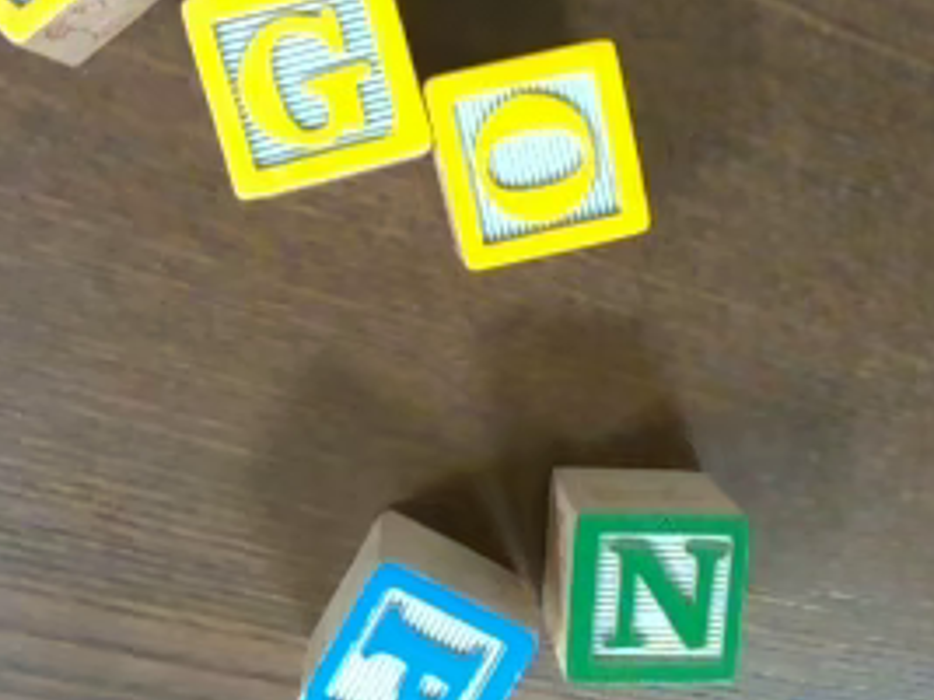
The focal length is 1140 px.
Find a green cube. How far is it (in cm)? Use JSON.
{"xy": [645, 582], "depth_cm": 18.9}
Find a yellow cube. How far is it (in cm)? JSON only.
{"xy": [536, 159], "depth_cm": 17.5}
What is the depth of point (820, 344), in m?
0.219
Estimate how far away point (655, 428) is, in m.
0.217
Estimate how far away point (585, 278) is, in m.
0.210
